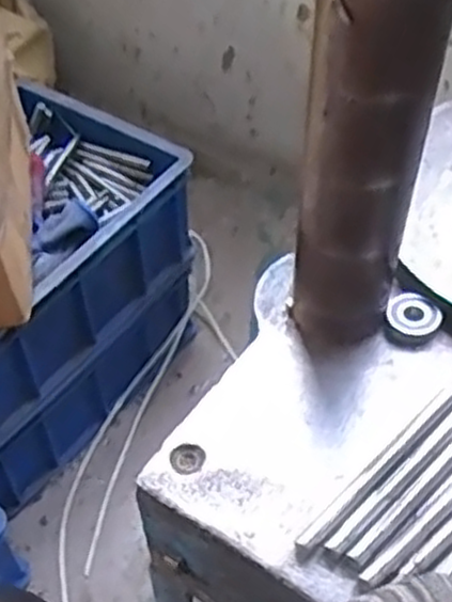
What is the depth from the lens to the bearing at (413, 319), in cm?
52.7
